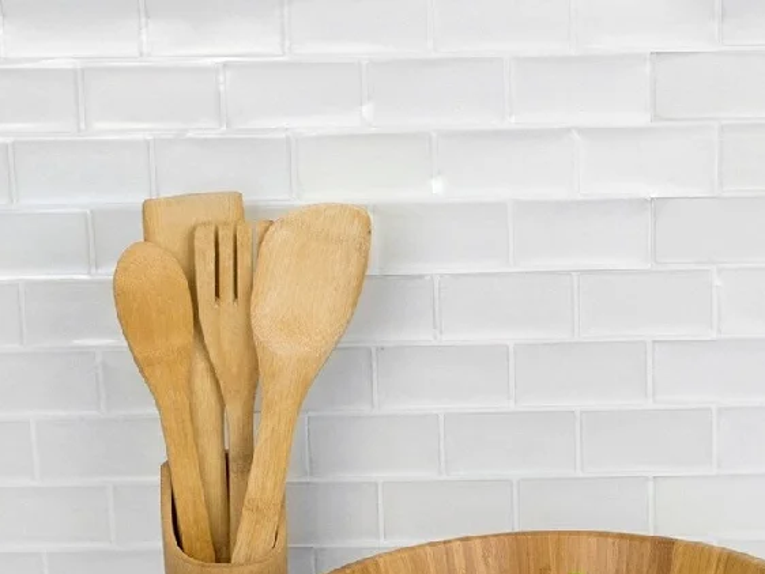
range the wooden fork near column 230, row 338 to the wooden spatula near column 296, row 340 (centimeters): 5
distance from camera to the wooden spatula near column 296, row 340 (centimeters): 147
